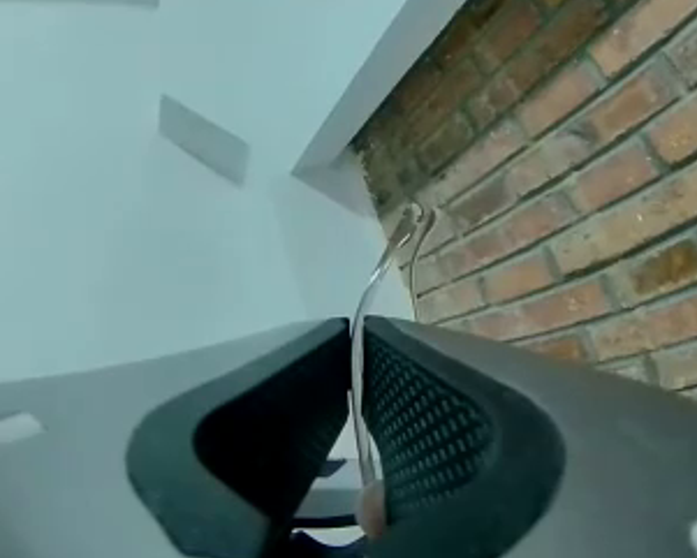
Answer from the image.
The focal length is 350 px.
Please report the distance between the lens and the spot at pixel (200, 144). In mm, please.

656 millimeters.

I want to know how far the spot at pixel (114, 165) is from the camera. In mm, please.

604 millimeters.

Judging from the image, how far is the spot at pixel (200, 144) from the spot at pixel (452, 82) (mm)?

516 millimeters.

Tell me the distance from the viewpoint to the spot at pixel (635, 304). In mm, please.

346 millimeters.

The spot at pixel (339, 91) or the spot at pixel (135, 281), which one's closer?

The spot at pixel (339, 91).

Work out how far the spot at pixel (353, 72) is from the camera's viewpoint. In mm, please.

412 millimeters.

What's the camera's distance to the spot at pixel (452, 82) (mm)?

455 millimeters.

